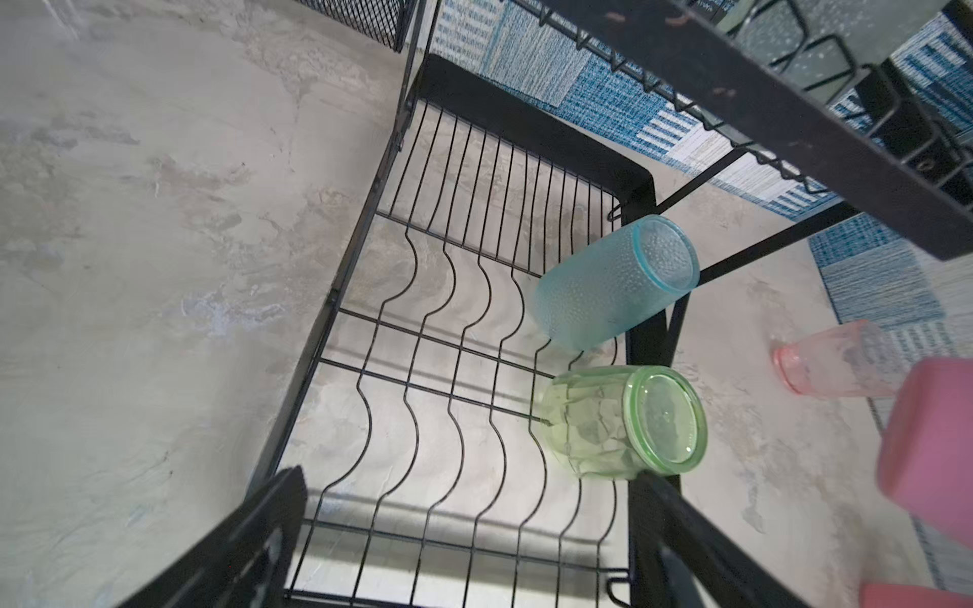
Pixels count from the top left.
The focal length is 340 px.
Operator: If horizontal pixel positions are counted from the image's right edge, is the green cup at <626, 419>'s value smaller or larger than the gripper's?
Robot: smaller
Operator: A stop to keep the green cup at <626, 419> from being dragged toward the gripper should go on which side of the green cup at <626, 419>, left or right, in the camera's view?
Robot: left
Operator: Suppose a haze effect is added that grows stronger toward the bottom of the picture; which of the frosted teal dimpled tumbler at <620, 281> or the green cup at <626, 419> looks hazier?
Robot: the green cup
